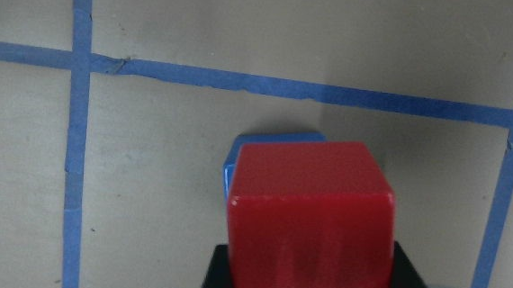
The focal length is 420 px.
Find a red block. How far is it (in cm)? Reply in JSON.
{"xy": [311, 204], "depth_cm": 12.1}
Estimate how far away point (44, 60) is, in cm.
22.1
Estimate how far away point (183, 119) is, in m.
0.226
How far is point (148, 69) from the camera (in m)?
0.221
